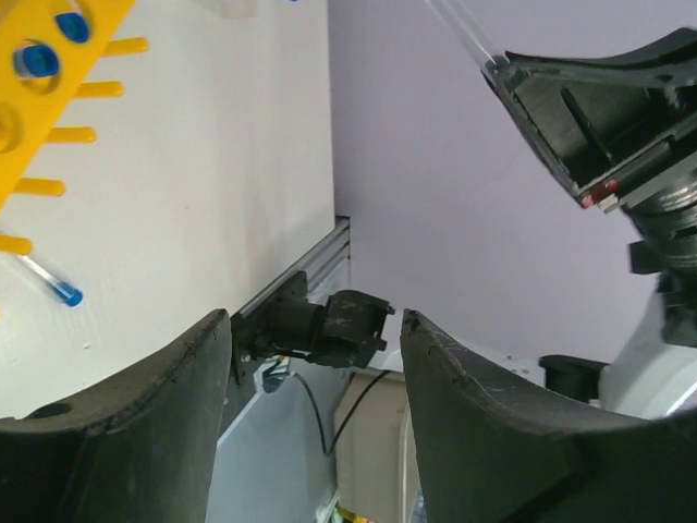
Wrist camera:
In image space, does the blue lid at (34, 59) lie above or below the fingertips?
above
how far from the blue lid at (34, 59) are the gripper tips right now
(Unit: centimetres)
16.3
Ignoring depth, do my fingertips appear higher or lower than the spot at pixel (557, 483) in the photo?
higher
